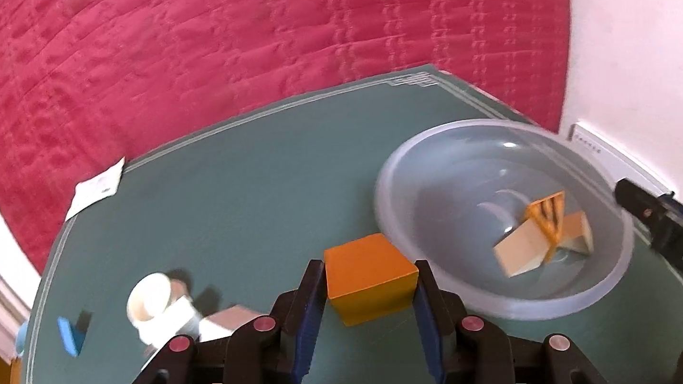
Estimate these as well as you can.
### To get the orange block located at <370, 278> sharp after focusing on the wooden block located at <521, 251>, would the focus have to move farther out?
no

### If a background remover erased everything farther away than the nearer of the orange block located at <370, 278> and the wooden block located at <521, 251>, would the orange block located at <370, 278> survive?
yes

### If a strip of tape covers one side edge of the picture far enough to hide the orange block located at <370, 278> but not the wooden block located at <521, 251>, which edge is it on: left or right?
left

